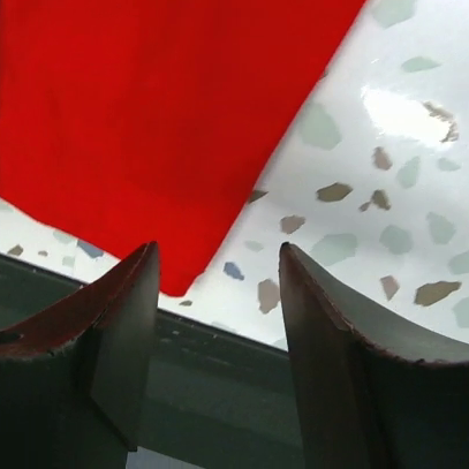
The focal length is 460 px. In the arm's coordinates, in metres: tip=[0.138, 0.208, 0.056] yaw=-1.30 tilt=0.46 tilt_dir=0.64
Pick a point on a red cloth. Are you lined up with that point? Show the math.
Red cloth: pixel (165, 45)
Going straight down, the gripper lands at: (238, 197)
Error right in the image: about -0.028 m
Error up in the image: about 0.060 m
Image right, in the arm's axes = (cos(yaw), sin(yaw)) = (cos(-1.30), sin(-1.30)) = (0.267, -0.964)
Image up, in the arm's axes = (-sin(yaw), cos(yaw)) = (0.964, 0.267)
Move = error right * image right + error up * image up = -0.028 * (0.267, -0.964) + 0.060 * (0.964, 0.267) = (0.050, 0.043) m
Goal = tip + move = (0.138, 0.208) + (0.050, 0.043) = (0.188, 0.251) m
Length of the move = sqrt(0.050^2 + 0.043^2) = 0.066 m
Lined up (within 0.02 m)? 0.066 >= 0.02, so no
